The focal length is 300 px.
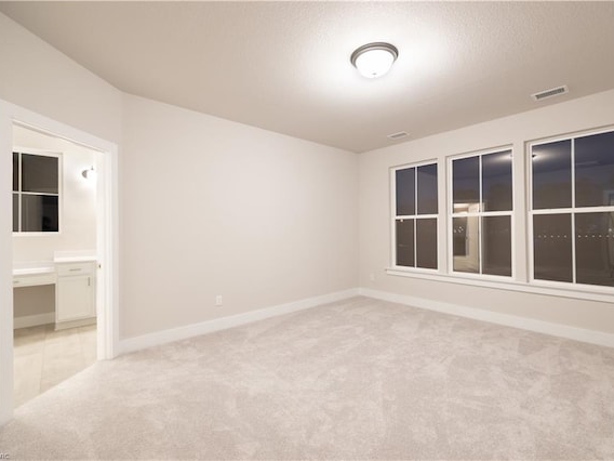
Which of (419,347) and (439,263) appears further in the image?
(439,263)

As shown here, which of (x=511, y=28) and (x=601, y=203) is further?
(x=601, y=203)

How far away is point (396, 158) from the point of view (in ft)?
16.9

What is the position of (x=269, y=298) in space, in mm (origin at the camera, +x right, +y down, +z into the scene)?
(-549, 1009, 4447)

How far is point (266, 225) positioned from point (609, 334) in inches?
168

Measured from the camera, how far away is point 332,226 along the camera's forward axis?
534cm

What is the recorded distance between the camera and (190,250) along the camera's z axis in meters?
3.69

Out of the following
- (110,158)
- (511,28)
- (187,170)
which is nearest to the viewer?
(511,28)

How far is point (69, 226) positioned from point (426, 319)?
5.37 metres

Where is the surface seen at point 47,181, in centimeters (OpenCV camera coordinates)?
(-374, -71, 440)

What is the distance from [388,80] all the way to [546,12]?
1.24 metres

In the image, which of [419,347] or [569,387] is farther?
[419,347]

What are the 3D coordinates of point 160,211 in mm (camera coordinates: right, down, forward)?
(-1673, -218, 3457)

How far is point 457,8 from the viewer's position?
6.27ft

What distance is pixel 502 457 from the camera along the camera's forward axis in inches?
63.3

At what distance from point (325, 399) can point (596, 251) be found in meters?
3.47

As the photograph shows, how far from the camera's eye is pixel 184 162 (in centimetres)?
362

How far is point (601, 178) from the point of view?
3.25 metres

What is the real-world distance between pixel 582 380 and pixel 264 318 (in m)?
3.49

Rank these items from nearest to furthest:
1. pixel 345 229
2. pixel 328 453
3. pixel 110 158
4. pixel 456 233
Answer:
pixel 328 453 → pixel 110 158 → pixel 456 233 → pixel 345 229

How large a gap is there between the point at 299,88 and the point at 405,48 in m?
1.13

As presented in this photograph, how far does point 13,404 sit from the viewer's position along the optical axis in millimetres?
2123

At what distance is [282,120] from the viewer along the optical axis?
401 centimetres
